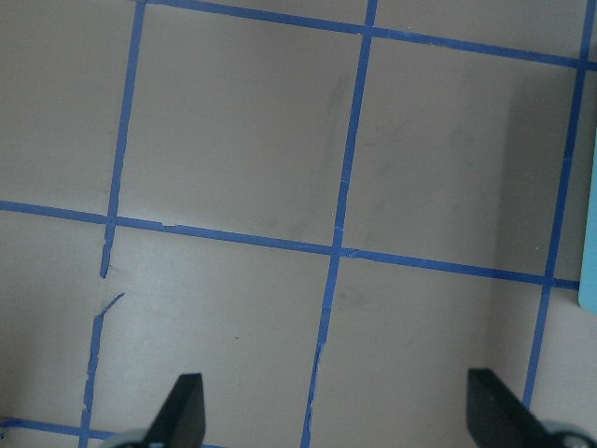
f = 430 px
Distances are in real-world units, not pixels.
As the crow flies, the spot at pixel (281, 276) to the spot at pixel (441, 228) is 18.5 centimetres.
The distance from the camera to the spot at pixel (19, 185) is 46.8 centimetres.
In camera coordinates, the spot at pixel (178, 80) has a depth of 46.4 centimetres.
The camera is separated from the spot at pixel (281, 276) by 47.6 centimetres.
